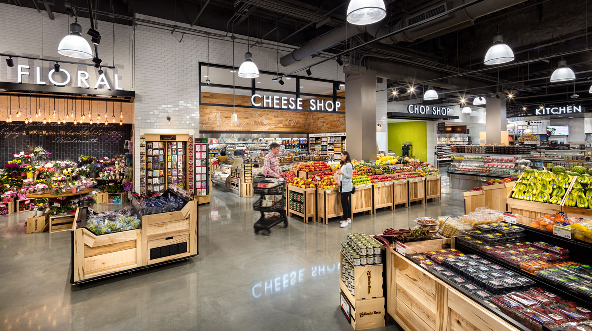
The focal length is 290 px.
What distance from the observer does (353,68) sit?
9.09 meters

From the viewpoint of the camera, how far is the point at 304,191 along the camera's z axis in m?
6.79

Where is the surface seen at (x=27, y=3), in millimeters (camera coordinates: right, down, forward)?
(-7072, -4271, 7672)

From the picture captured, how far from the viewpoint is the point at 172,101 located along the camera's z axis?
8805mm

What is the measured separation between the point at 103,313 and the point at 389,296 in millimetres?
3042

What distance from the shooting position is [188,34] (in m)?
9.01

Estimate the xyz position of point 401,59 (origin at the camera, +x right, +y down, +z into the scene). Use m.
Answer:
(3.47, -3.46, 9.55)

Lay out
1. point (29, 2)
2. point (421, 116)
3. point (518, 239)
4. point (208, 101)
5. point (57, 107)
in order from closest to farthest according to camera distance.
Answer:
1. point (518, 239)
2. point (29, 2)
3. point (57, 107)
4. point (208, 101)
5. point (421, 116)

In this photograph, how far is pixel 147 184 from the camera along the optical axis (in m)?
8.54

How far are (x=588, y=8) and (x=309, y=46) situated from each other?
6775 mm

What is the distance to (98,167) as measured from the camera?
30.8 ft

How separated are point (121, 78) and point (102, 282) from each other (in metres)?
6.61

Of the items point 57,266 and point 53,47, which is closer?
point 57,266

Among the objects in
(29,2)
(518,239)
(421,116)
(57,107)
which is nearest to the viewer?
(518,239)

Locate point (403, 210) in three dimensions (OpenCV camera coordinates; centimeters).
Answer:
(294, 123, 794)

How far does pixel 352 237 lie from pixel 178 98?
300 inches

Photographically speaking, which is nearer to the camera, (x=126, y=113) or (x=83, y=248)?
(x=83, y=248)

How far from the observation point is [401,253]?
8.91ft

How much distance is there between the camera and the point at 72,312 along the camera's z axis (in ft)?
10.5

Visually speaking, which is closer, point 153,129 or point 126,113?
point 153,129

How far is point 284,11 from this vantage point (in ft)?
22.3

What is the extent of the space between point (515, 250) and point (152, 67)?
30.3 ft

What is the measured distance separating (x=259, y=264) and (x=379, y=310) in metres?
2.14
